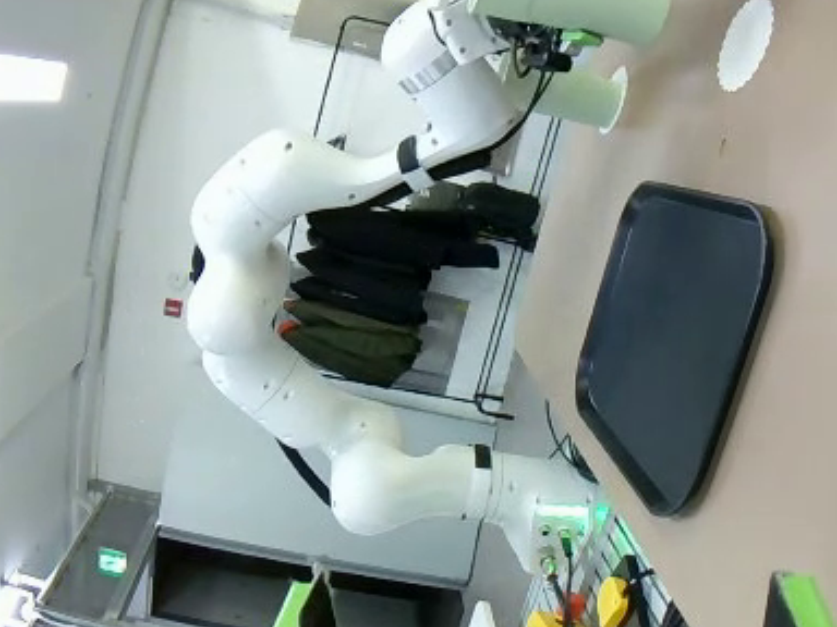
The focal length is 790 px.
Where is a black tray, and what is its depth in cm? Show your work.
Pixel: (685, 286)
Opposite edges: (628, 480), (712, 193)
Apparent size = √((712 - 628)² + (480 - 193)²) = 299 px
Physical size ≈ 26.6 cm
Distance from the camera = focal length · physical size / apparent size = 790 · 26.6 / 299 = 70.3 cm
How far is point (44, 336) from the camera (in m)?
3.330
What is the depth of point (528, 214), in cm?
415.9
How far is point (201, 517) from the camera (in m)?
4.503
